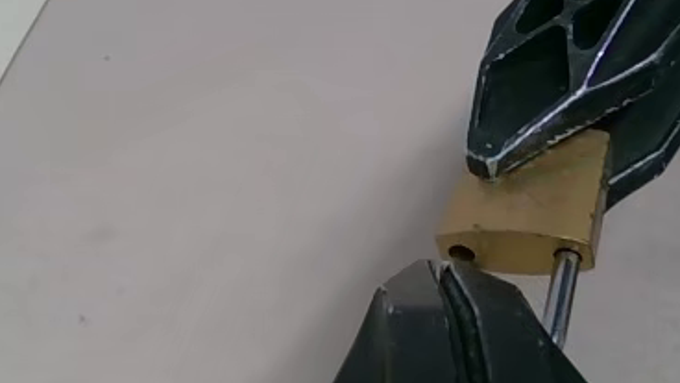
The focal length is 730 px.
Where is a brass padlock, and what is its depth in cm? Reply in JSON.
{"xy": [533, 219], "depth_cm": 10.7}
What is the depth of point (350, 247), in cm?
28.3
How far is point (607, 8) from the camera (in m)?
0.111
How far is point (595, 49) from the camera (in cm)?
10.6
